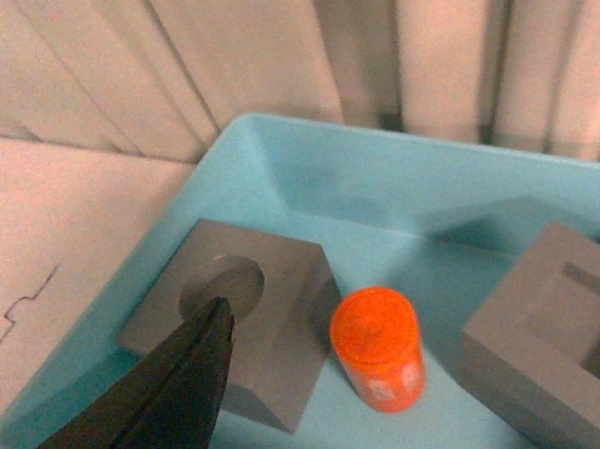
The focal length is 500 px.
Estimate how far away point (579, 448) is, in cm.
24.2
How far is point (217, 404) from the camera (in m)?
0.092
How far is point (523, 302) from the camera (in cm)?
26.0
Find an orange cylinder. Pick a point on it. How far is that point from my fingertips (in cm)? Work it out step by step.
Where the fingertips would meet: pixel (410, 300), depth ≈ 10.0 cm
Orange cylinder: pixel (374, 332), depth ≈ 25.6 cm
Forward = object depth - fingertip depth = 25.6 - 10.0 = 15.6 cm
Right of the fingertips ≈ -0.6 cm
Down from the fingertips ≈ 5.1 cm
Distance = √(forward² + right² + down²) = √(15.6² + (-0.6)² + 5.1²) = 16.4 cm
